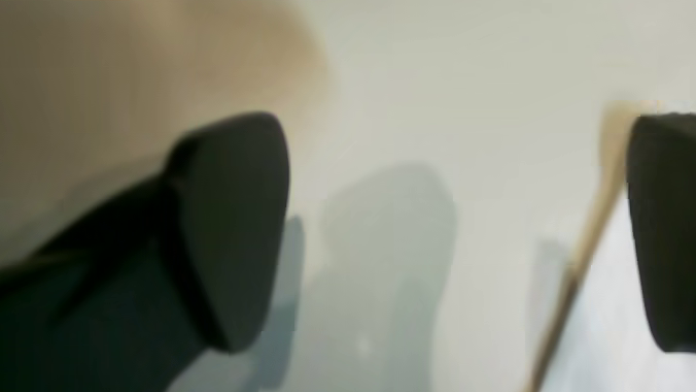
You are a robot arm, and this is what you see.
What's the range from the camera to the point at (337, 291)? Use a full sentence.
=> In camera coordinates, the point at (337, 291) has a depth of 16.6 centimeters.
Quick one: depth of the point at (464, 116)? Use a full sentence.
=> From where the picture was taken, the point at (464, 116) is about 17.5 centimeters away.
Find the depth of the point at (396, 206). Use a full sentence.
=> The distance from the camera to the point at (396, 206) is 17.0 centimeters.
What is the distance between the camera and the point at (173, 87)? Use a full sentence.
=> The distance between the camera and the point at (173, 87) comes out to 17.7 centimeters.
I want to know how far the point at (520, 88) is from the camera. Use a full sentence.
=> As far as I can tell, the point at (520, 88) is 17.6 centimeters from the camera.
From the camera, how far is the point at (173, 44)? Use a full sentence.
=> As far as I can tell, the point at (173, 44) is 17.9 centimeters from the camera.
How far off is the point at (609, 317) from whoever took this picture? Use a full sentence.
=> The distance between the lens and the point at (609, 317) is 16.3 centimeters.
